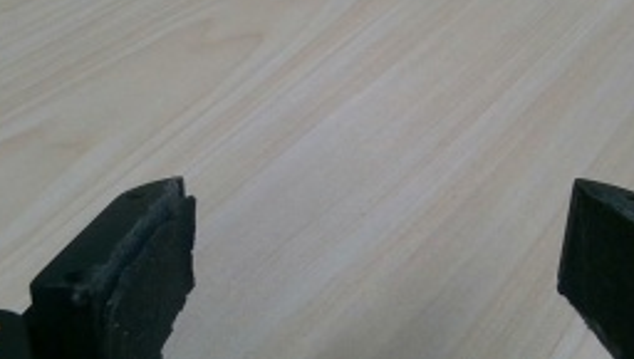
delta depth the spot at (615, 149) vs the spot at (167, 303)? Around 105 mm.
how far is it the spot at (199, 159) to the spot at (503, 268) Around 106 mm.
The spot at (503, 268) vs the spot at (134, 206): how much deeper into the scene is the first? Around 79 mm.
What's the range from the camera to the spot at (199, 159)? Around 184 mm.
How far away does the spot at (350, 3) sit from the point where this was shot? Around 233 mm.
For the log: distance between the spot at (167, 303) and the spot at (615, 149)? Around 173 mm.
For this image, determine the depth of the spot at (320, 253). Around 166 mm.
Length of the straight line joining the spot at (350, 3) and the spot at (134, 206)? Around 172 mm.
